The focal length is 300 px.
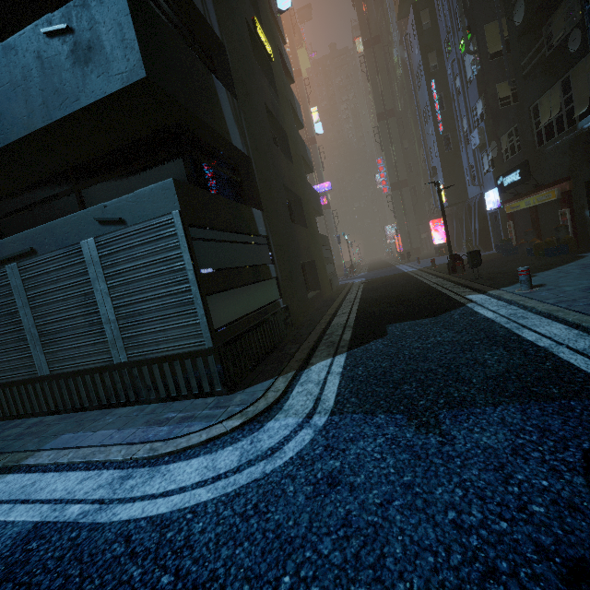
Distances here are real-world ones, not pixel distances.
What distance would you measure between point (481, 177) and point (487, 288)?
15.1 metres

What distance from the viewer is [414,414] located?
3.12 m

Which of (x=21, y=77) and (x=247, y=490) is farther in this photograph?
(x=21, y=77)

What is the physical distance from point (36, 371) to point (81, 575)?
5.10 metres

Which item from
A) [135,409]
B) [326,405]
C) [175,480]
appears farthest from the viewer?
[135,409]

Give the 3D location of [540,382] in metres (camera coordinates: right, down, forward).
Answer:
(2.65, 0.94, 3.18)

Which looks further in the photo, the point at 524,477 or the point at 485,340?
the point at 485,340

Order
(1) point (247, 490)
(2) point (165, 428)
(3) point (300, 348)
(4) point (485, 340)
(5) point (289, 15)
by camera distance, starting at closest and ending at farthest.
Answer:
(1) point (247, 490) → (2) point (165, 428) → (4) point (485, 340) → (3) point (300, 348) → (5) point (289, 15)

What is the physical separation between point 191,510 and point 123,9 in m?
6.48

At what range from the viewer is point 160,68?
189 inches

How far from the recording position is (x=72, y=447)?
4.14 metres

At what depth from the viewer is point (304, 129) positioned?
40.7 m

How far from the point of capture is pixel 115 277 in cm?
496

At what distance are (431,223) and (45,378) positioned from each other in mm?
39789

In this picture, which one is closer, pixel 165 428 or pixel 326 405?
pixel 326 405

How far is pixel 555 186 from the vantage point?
12.3 meters

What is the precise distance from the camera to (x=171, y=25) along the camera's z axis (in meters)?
6.40

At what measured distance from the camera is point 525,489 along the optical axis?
1972 millimetres

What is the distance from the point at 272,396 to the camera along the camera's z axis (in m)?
4.34

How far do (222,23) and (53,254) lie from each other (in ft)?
25.3

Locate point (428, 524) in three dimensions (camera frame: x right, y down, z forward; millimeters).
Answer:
(850, 1462, 1883)

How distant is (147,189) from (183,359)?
2769mm

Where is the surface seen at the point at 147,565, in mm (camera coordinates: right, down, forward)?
(-1019, 1876, 2045)
